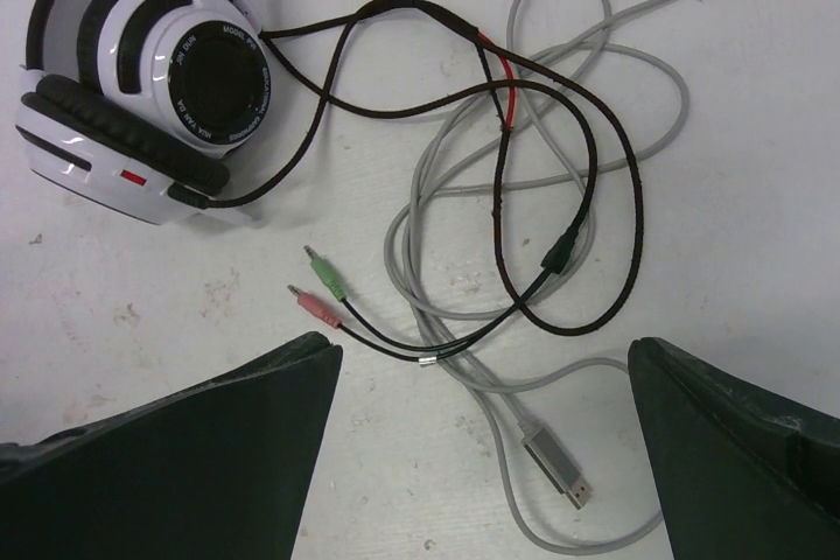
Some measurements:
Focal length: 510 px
how wide the earcup at (x=77, y=107) is in millimetres?
19
Please compute the straight-line distance between the green plug at (x=321, y=265) and the pink plug at (x=307, y=300). I need it in millimetres.
23
The black-and-white headset or the green plug at (x=321, y=265): which one is nearer the camera?
black-and-white headset
